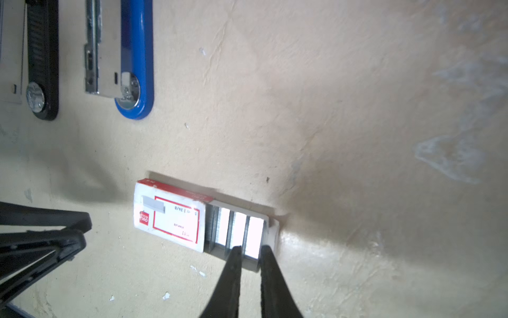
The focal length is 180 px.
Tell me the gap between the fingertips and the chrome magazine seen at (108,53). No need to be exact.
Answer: approximately 16 cm
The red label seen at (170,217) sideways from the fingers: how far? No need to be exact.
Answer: 6 cm to the left
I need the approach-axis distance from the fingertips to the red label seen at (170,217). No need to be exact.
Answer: approximately 5 cm
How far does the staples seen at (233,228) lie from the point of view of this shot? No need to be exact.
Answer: approximately 14 cm
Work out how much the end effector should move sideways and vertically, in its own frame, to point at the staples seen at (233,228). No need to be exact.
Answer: 1 cm to the left and 2 cm down
